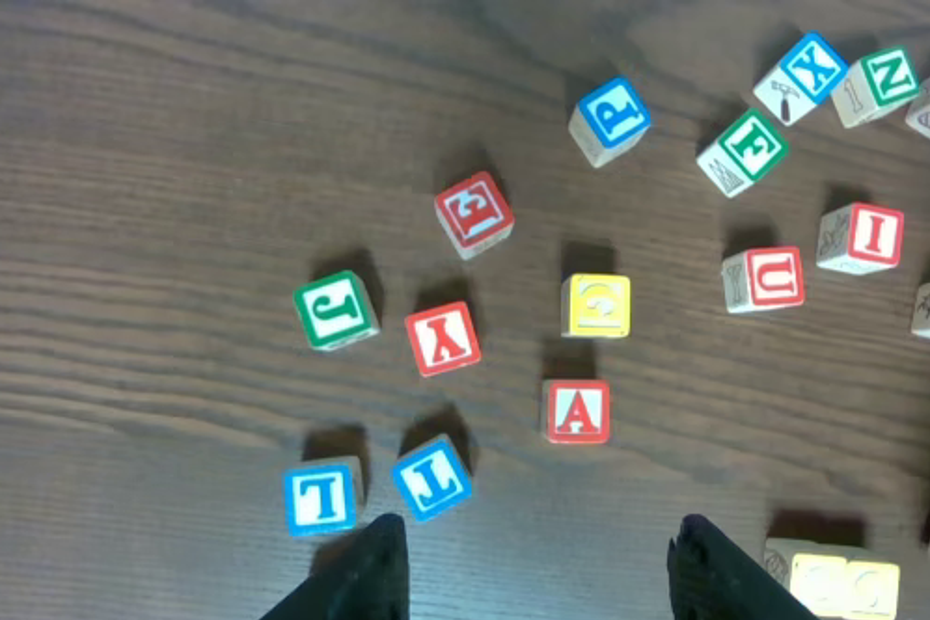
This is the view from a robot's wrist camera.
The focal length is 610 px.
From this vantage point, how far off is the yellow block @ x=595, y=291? 0.301 meters
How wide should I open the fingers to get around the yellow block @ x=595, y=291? 0.032 meters
